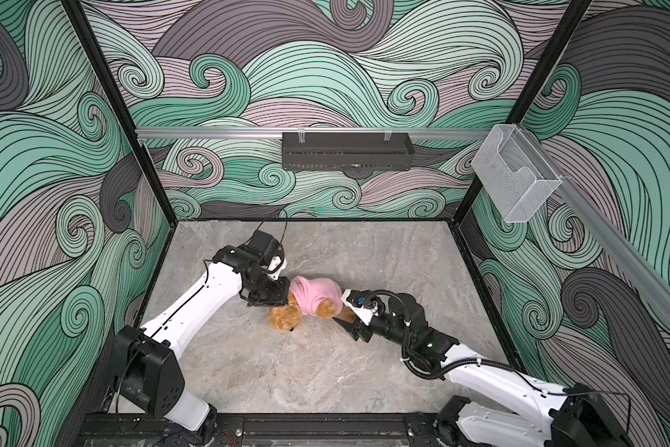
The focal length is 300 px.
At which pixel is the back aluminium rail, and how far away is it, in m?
(140, 132), 0.963 m
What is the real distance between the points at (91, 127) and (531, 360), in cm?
140.7
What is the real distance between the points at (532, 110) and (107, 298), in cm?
135.7
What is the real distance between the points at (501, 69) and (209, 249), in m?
1.083
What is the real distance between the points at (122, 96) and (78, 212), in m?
0.384
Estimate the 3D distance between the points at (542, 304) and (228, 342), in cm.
91.2
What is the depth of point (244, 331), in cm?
92.8
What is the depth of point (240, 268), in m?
0.556
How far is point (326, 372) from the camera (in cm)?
85.0
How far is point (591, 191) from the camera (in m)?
0.701
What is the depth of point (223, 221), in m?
1.238
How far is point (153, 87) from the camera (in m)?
0.876
